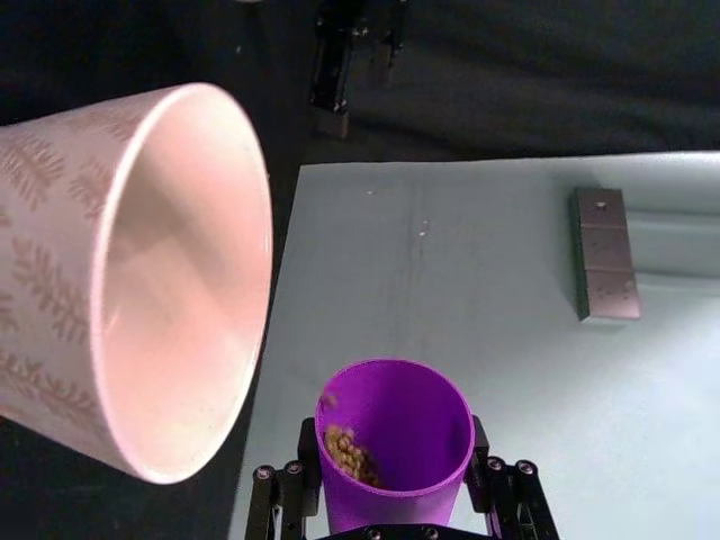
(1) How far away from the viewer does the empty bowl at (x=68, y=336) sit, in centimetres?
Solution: 9.2 centimetres
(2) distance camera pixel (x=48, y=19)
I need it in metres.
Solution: 0.185 metres
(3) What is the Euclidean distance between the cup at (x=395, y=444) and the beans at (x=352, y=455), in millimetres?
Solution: 16 millimetres
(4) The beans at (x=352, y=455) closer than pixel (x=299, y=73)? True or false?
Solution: True
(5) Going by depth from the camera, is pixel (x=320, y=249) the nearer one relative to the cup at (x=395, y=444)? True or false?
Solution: False
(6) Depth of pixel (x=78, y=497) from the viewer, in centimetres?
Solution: 23.3 centimetres
